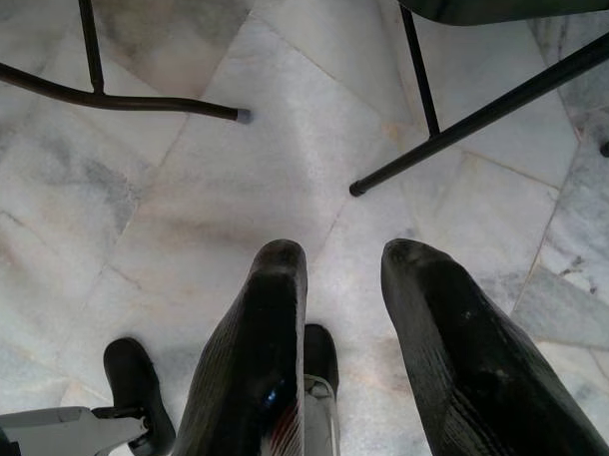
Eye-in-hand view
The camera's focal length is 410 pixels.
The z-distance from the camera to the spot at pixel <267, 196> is 27 inches.
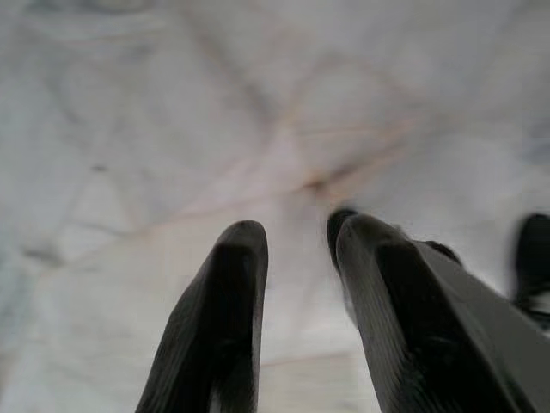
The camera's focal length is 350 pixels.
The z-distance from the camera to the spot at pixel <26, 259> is 33 inches.
